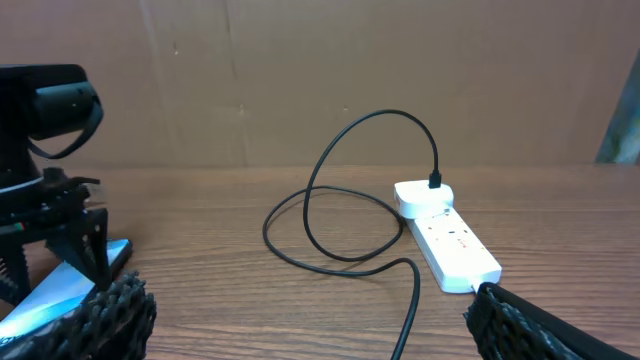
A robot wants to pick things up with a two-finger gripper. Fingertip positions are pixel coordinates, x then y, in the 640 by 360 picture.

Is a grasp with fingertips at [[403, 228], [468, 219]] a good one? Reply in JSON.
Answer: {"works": true}

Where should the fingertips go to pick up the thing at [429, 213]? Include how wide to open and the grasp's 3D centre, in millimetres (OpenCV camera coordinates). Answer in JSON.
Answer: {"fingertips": [[390, 210], [458, 206]], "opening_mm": 90, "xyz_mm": [139, 39, 421]}

